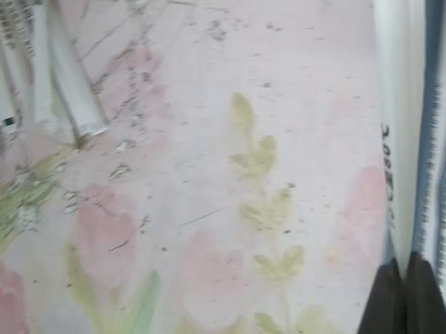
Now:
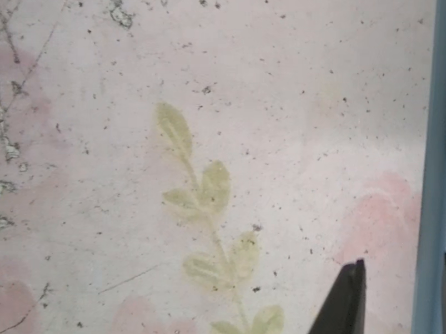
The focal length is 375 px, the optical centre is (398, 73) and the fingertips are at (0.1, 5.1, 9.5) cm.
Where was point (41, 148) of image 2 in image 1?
[155, 118]
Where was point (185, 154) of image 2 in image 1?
[249, 129]
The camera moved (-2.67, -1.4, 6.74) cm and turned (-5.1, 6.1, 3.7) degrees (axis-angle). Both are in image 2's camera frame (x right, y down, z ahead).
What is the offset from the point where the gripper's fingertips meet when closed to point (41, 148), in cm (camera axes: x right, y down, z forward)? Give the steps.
Match in image 1: (155, 118)
Lens distortion: small
Corrected for the turn = (155, 118) rotated by (5.1, -6.1, -3.7) degrees = (99, 105)
Shift in x = 99 - 41 = 58 px
Pixels from centre = 99 - 398 = -299 px
Depth = (focal length * move right - pixels from centre * move ahead) / shift = (375 * (-2.67) - (-299) * 6.74) / 58 = (-1001.25 - (-2015.26)) / 58 = 1014.01 / 58 = 17.5 cm
Right of the camera ~ -16.7 cm
Down from the camera ~ 3.3 cm
Offset = (right, down, depth) - fingertips = (-16.7, 3.3, 17.5) - (0.1, 5.1, 9.5) = (-16.8, -1.8, 8.0) cm
Between the fingers? no
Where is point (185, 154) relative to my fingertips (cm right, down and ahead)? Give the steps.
Match in image 1: (249, 129)
Lens distortion: small
Corrected for the turn = (249, 129) rotated by (5.1, -6.1, -3.7) degrees = (206, 108)
Shift in y = 108 - 154 = -46 px
Pixels from centre = 108 - 73 = 35 px
Depth = (focal length * move down - pixels from centre * move ahead) / shift = (375 * (-1.4) - 35 * 6.74) / (-46) = (-525 - 235.9) / (-46) = -760.9 / (-46) = 16.5 cm
Right of the camera ~ -9.4 cm
Down from the camera ~ 3.3 cm
Offset = (right, down, depth) - fingertips = (-9.4, 3.3, 16.5) - (0.1, 5.1, 9.5) = (-9.5, -1.8, 7.0) cm
Between the fingers? no
